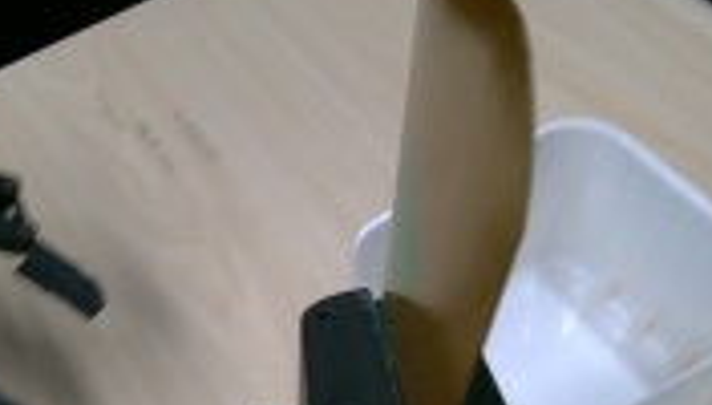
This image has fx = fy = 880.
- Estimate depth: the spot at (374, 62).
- Its depth is about 56.4 cm.
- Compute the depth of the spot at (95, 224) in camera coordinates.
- 49.7 cm from the camera.
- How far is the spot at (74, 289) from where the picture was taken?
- 38.2 cm, roughly.
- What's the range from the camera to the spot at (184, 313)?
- It's roughly 45.3 cm from the lens.
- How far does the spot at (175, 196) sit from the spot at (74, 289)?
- approx 13.2 cm
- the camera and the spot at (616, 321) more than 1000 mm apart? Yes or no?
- No.
